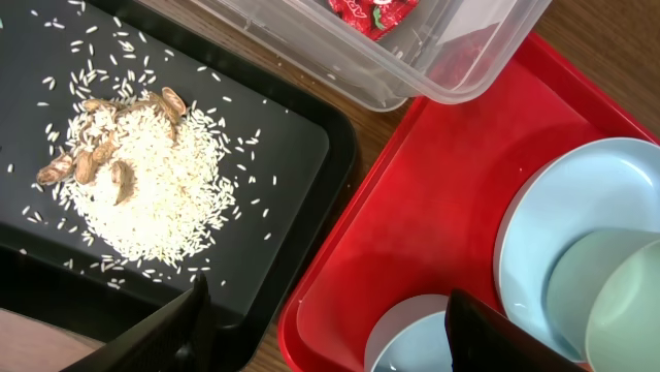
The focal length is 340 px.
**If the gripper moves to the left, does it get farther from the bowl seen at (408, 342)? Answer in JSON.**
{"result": true}

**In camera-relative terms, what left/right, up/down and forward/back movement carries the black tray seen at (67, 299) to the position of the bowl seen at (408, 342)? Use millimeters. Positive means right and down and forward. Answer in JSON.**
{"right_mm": 230, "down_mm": 55, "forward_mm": 60}

